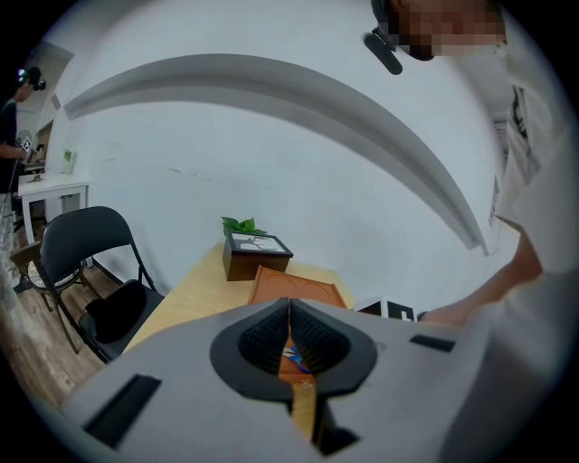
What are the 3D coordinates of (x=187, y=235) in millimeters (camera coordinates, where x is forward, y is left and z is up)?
(603, 527, -22)

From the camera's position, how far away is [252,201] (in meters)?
0.582

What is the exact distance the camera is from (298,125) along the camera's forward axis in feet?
1.640

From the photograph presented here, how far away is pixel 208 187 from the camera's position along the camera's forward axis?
1.803 ft

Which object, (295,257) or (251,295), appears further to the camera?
(295,257)

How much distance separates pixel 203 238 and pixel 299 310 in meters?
0.685

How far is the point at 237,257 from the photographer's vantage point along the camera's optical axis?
367mm

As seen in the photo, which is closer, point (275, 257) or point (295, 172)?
point (275, 257)

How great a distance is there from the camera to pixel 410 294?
0.846 m

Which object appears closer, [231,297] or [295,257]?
[231,297]

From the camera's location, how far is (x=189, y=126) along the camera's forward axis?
0.457 meters

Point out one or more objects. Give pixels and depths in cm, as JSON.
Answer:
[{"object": "green plant", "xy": [241, 226], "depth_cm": 56.0}]

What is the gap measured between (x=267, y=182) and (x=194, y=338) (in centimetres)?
58.3

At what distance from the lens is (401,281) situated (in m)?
0.788

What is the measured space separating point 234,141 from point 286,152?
23.0 centimetres

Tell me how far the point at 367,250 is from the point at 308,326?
737 mm

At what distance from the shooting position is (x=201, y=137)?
0.482m

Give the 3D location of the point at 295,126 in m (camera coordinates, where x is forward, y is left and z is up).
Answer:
(0.500, -0.020, 0.452)
